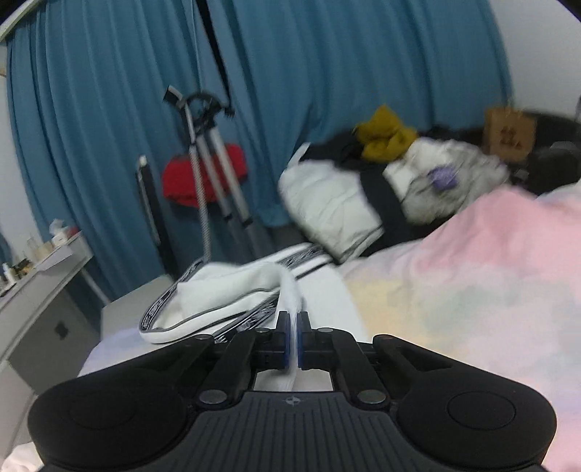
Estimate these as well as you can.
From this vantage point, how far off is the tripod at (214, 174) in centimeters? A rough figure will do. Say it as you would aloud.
one hundred twelve centimetres
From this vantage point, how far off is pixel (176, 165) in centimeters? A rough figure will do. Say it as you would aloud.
one hundred five centimetres
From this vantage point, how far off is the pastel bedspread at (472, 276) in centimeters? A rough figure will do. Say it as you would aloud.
twenty-nine centimetres
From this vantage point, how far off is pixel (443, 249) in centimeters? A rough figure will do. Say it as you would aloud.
thirty-six centimetres
